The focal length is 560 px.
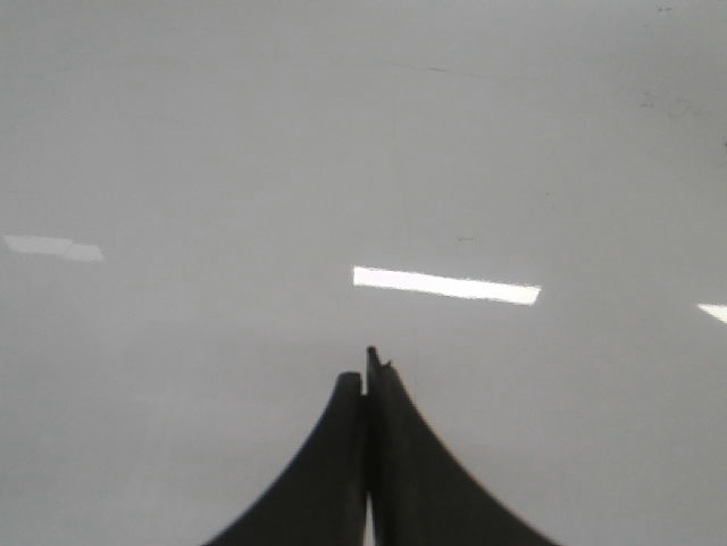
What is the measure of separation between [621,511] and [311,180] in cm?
25.3

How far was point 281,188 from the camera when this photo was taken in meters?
0.334

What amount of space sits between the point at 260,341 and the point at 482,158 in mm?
168

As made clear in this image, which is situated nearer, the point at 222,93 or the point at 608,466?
the point at 608,466

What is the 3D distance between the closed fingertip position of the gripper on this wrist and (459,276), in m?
0.215

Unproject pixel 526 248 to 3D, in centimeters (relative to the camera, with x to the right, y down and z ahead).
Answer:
(9.5, -0.7, 32.1)

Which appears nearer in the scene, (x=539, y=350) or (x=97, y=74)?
(x=539, y=350)

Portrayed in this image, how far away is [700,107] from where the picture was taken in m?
0.321

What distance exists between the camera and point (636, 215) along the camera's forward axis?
31.9cm

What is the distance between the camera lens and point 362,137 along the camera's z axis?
0.333 metres

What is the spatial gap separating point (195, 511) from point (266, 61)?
26.5 cm

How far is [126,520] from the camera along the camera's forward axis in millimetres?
321

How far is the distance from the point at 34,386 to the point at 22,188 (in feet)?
0.390

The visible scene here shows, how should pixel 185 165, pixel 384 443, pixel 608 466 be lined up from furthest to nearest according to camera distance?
pixel 185 165 → pixel 608 466 → pixel 384 443

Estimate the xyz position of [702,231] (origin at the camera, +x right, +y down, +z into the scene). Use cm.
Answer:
(19.2, -1.6, 31.6)

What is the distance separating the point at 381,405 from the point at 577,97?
287 millimetres

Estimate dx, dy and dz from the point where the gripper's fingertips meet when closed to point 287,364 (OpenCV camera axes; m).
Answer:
(-0.045, 0.029, 0.208)

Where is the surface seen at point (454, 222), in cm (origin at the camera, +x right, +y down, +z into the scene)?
(5.5, -2.2, 32.5)

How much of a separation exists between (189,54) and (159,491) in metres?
0.258

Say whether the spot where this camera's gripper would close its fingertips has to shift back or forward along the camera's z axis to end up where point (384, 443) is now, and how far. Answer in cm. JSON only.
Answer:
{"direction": "back", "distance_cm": 3.1}

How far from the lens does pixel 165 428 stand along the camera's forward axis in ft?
1.067

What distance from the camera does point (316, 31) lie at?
1.110ft

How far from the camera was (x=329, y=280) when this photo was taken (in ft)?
1.075

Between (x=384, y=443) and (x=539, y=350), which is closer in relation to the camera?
(x=384, y=443)

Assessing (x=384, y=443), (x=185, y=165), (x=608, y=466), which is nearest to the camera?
(x=384, y=443)

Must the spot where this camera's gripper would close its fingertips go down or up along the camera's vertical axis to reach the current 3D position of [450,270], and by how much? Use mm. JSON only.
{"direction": "up", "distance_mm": 26}

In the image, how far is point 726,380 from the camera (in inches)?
12.18
